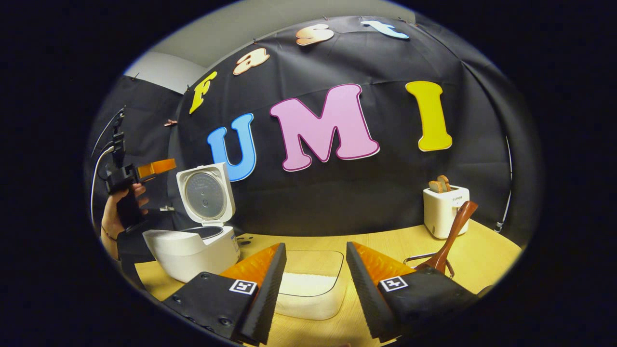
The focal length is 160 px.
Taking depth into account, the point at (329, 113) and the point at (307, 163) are 8.9 inches apart.
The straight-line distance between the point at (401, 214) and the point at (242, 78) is 40.6 inches.
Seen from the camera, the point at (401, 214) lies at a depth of 20.4 inches.
